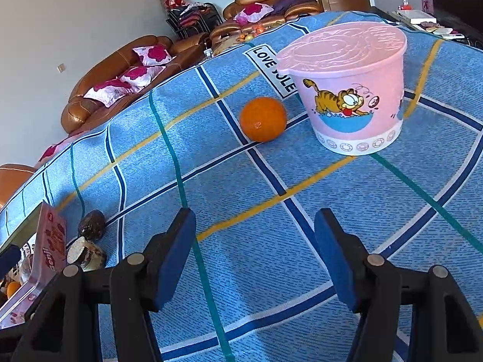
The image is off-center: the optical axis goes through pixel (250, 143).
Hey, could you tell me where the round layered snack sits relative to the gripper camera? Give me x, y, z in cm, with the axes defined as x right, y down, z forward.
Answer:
-15.2, 9.5, 16.0
